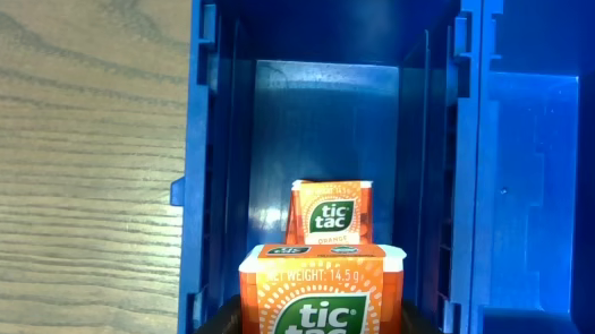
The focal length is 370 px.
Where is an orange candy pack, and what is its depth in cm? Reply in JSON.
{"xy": [330, 205], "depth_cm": 15.4}
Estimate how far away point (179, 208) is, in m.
0.207
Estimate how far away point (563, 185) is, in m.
0.207
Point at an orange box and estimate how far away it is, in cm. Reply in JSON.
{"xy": [320, 290], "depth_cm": 7.3}
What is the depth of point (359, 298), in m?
0.074
